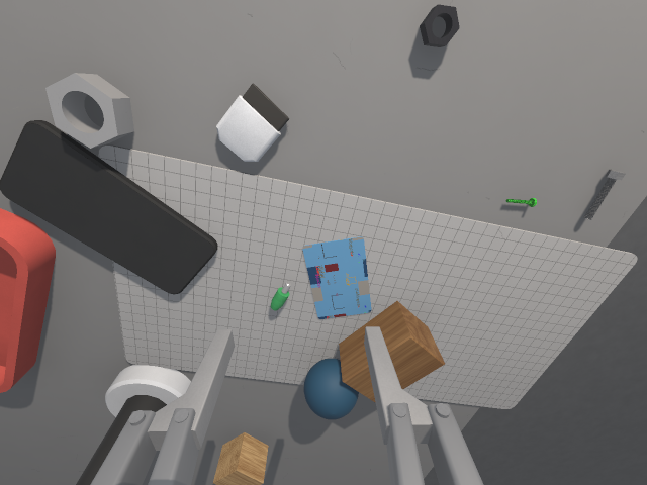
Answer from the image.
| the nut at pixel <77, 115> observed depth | 195 millimetres |
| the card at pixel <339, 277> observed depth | 270 millimetres |
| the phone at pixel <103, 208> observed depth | 225 millimetres |
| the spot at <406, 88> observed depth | 201 millimetres |
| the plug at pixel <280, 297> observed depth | 265 millimetres |
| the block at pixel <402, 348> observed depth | 249 millimetres |
